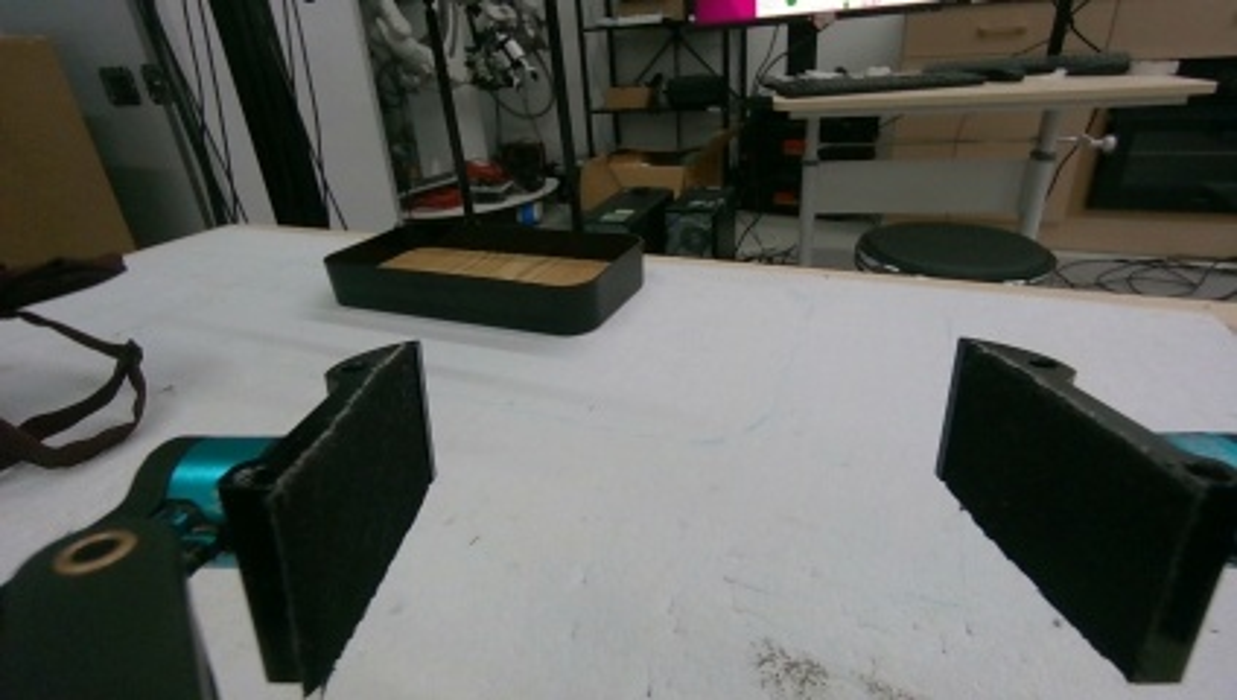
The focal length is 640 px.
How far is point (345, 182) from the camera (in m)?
1.854
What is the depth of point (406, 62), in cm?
230.2
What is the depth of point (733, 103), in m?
2.824
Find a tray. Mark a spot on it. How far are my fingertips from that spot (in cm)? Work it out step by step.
Where the fingertips would meet: pixel (667, 386), depth: about 11.2 cm
Tray: pixel (500, 284), depth: about 35.7 cm
Forward = object depth - fingertip depth = 35.7 - 11.2 = 24.5 cm
Right of the fingertips: about -7.5 cm
Down from the fingertips: about -4.3 cm
Distance = sqrt(forward^2 + right^2 + down^2) = sqrt(24.5^2 + (-7.5)^2 + (-4.3)^2) = 26.0 cm
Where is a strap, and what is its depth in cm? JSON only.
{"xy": [36, 430], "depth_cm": 28.4}
